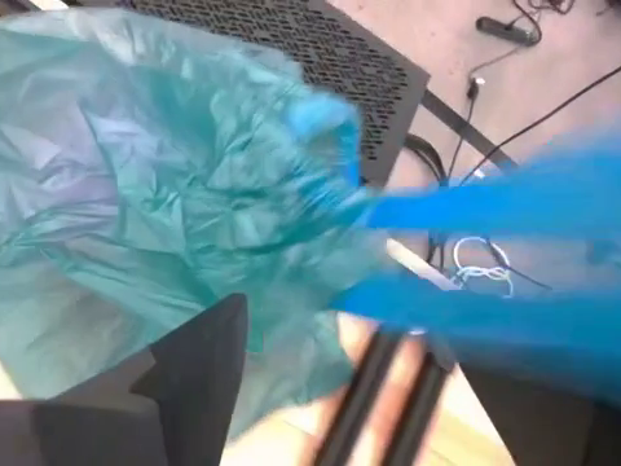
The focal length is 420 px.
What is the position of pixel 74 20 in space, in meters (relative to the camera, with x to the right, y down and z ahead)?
(-0.131, -0.118, 0.229)

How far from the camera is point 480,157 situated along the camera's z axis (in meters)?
1.438

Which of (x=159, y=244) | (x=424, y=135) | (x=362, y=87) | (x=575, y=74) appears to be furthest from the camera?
(x=575, y=74)

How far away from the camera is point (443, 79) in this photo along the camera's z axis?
4.816ft

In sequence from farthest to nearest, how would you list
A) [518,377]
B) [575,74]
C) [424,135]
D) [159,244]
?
[575,74] > [424,135] > [159,244] > [518,377]

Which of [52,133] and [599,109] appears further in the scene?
[599,109]

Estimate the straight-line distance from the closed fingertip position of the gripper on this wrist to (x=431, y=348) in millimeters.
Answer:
275

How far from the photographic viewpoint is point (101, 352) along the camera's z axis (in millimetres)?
250

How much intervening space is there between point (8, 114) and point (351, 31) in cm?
54.5

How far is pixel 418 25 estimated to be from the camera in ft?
4.866

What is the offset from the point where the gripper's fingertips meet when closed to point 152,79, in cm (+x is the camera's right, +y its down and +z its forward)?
(-9.4, -10.1, 11.3)

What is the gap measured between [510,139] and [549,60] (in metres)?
0.463

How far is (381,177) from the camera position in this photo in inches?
24.19

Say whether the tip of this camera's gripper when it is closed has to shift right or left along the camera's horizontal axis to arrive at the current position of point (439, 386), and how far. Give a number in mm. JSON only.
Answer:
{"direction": "right", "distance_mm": 98}

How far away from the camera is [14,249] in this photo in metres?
0.239

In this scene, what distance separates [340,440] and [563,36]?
2003 millimetres

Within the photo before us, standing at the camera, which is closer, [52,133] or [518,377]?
[518,377]

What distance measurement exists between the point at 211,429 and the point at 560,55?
2082 millimetres

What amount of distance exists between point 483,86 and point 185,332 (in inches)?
66.09

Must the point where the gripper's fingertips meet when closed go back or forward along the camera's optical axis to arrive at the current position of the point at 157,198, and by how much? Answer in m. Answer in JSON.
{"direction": "forward", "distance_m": 0.110}

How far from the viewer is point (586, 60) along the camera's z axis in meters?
1.760

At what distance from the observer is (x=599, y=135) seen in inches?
66.40

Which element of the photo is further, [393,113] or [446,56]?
[446,56]

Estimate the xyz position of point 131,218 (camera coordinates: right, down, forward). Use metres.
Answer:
(-0.096, -0.008, 0.223)

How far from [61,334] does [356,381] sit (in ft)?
0.706

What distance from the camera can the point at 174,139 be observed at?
22.0 cm

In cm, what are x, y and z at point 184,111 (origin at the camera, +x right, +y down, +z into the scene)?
(-6.6, -6.3, 21.7)
